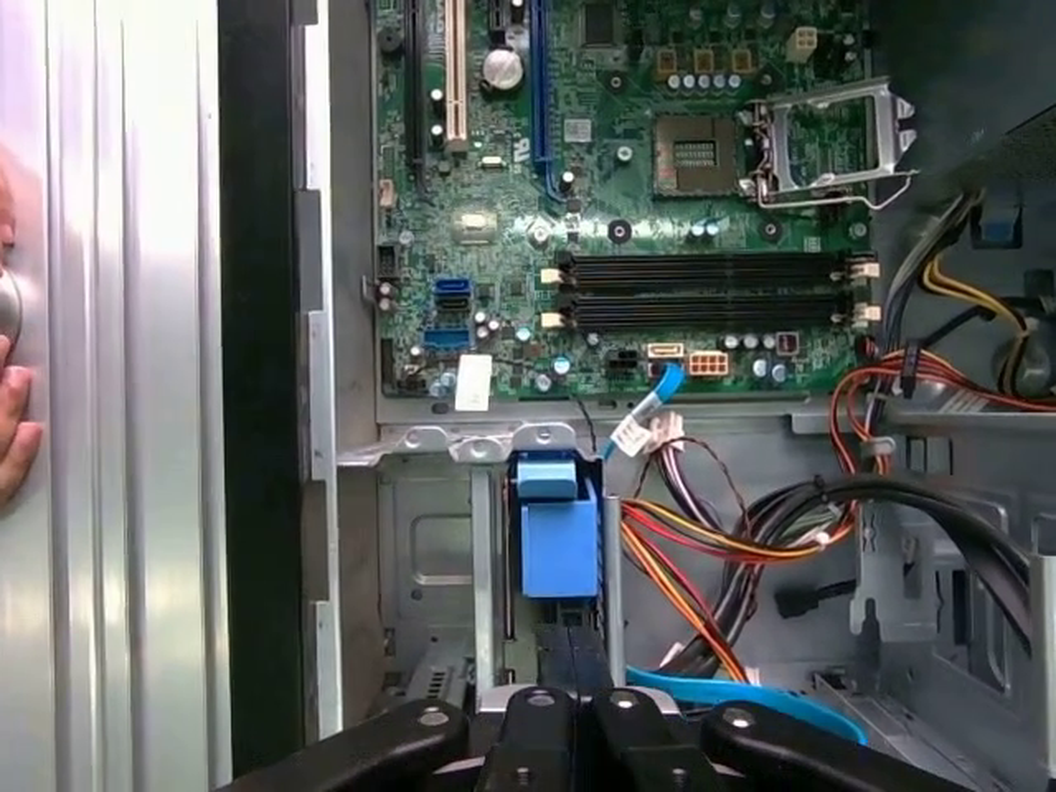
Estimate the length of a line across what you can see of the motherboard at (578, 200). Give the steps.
True size ≈ 22.8 cm
Edges: (378, 200), (853, 200)
Apparent size = 853 − 378 = 475 px
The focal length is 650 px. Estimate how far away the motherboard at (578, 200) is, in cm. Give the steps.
Distance = focal length × true size / apparent size = 650 × 22.8 / 475 = 31.2 cm
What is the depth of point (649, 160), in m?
0.323
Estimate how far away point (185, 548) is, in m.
0.341
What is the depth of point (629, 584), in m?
0.335
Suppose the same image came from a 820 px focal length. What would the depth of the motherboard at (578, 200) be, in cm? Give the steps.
Distance = focal length × true size / apparent size = 820 × 22.8 / 475 = 39.4 cm
